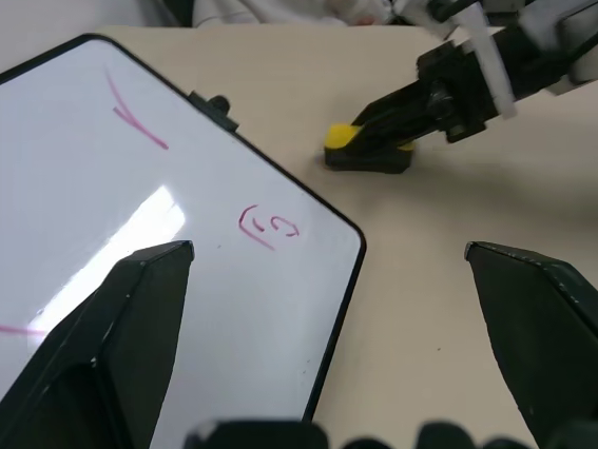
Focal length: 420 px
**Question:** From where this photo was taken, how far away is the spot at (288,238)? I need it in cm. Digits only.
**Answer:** 22.4

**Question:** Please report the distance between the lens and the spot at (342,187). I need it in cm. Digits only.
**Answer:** 31.7

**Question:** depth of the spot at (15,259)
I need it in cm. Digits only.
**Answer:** 15.2

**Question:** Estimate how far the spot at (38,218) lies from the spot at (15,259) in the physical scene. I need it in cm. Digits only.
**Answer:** 1.9

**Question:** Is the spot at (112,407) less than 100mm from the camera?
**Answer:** yes

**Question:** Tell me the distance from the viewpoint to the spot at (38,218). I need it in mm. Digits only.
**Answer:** 164

